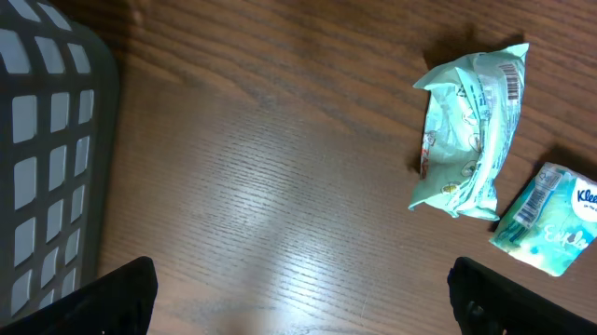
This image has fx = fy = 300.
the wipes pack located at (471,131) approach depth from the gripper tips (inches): 4
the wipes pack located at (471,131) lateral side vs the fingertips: right
